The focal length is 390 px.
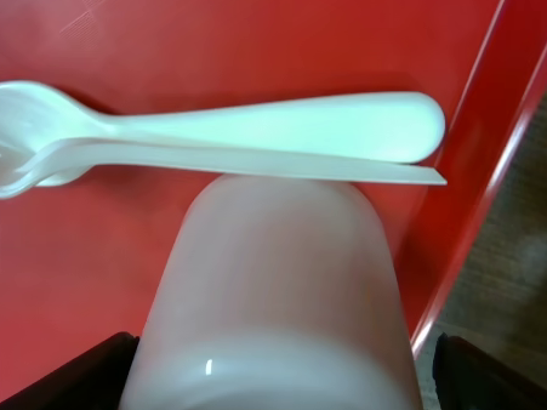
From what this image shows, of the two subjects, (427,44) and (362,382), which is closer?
(362,382)

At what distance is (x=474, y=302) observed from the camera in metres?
0.149

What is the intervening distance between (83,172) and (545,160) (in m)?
0.158

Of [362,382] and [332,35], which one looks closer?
[362,382]

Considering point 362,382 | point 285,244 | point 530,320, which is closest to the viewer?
point 362,382

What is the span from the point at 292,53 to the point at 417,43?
0.038 meters

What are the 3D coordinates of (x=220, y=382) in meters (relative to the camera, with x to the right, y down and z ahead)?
(-0.008, 0.028, 0.063)

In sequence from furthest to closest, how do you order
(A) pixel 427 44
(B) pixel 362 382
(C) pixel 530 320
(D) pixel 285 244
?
(C) pixel 530 320 → (A) pixel 427 44 → (D) pixel 285 244 → (B) pixel 362 382

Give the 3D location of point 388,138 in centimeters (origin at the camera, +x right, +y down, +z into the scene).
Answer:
(3.5, -2.0, 11.8)

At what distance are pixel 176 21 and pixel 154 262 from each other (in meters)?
0.084

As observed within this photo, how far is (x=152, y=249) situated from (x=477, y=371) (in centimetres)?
11.3

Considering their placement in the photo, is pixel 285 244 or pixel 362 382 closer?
pixel 362 382

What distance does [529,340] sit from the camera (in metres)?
0.153

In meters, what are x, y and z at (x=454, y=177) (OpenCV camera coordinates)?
(0.059, -0.009, 0.126)

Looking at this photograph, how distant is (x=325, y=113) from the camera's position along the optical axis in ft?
0.383

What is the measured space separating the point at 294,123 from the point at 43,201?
9.6 centimetres

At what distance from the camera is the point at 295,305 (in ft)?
0.236

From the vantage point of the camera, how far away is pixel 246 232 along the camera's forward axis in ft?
0.305

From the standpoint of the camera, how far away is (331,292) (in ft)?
0.249

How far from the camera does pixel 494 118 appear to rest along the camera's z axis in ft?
0.380

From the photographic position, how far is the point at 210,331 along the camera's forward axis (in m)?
0.069

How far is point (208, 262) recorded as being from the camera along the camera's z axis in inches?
3.47
